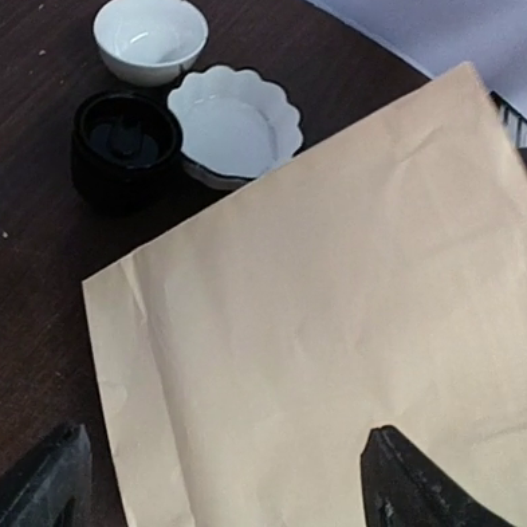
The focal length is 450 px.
Input: If you stood opposite the camera facing the lens, which side is the black round container at (126,146) on, left or right?
Output: right
Input: Would the black round container at (126,146) get closer to the centre if the camera's view shifted right?
Output: no
